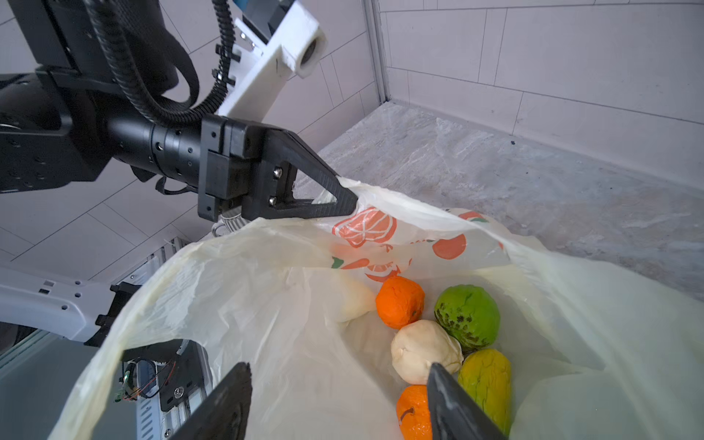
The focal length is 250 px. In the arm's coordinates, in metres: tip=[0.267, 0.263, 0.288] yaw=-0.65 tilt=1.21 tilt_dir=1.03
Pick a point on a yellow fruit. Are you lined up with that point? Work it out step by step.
Yellow fruit: at (485, 371)
Going straight down, the gripper lands at: (404, 437)
Error right in the picture ≈ 0.097 m
Error up in the picture ≈ 0.043 m
Picture right, in the arm's axes = (cos(yaw), sin(yaw)) = (cos(-0.65), sin(-0.65)) = (0.796, -0.605)
Picture up, in the arm's axes = (-sin(yaw), cos(yaw)) = (0.605, 0.796)
Move = error right × picture right + error up × picture up = 0.097 × (0.796, -0.605) + 0.043 × (0.605, 0.796) = (0.103, -0.024) m
Target = tip + move = (0.267, 0.263) + (0.103, -0.024) = (0.370, 0.239) m
Distance to move = √(0.103² + (-0.024)²) = 0.106 m
Lined up (within 0.02 m)? 0.106 ≥ 0.02, so no
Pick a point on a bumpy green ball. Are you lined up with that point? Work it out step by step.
Bumpy green ball: at (468, 316)
Going straight down, the gripper lands at: (404, 437)
Error right in the picture ≈ 0.094 m
Error up in the picture ≈ 0.091 m
Picture right, in the arm's axes = (cos(yaw), sin(yaw)) = (cos(-0.65), sin(-0.65)) = (0.796, -0.605)
Picture up, in the arm's axes = (-sin(yaw), cos(yaw)) = (0.605, 0.796)
Move = error right × picture right + error up × picture up = 0.094 × (0.796, -0.605) + 0.091 × (0.605, 0.796) = (0.130, 0.016) m
Target = tip + move = (0.267, 0.263) + (0.130, 0.016) = (0.397, 0.279) m
Distance to move = √(0.130² + 0.016²) = 0.131 m
Lined up (within 0.02 m)? 0.131 ≥ 0.02, so no
